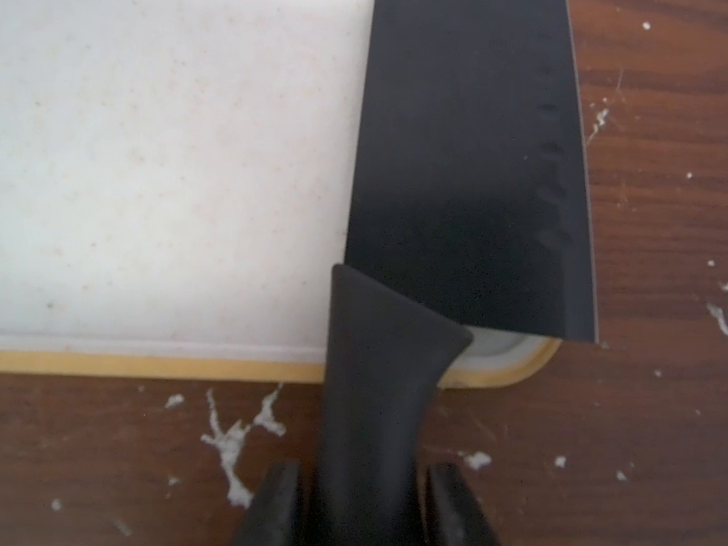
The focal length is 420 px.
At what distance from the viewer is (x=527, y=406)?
12.0 cm

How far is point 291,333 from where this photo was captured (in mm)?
111

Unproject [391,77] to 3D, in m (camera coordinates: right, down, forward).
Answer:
(0.008, -0.056, 0.124)

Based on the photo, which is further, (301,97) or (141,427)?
(301,97)

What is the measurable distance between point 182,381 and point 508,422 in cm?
8.6

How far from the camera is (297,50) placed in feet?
0.417

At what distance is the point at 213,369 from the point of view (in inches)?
4.16

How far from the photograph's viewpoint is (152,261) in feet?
0.353

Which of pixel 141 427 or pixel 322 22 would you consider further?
pixel 322 22

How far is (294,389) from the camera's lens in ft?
0.359

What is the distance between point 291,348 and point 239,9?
0.101m

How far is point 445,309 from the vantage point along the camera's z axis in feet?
0.361

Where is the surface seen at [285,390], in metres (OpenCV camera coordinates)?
(-0.020, 0.028, 0.109)

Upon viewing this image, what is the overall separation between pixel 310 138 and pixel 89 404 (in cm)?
8.7

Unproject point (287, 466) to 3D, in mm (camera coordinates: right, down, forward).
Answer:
(-16, 38, 92)

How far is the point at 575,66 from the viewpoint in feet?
0.460

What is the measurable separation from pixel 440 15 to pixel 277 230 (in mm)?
85

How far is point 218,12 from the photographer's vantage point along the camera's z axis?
0.410 ft

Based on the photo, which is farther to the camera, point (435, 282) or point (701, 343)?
point (701, 343)

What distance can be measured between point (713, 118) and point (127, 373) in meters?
0.206
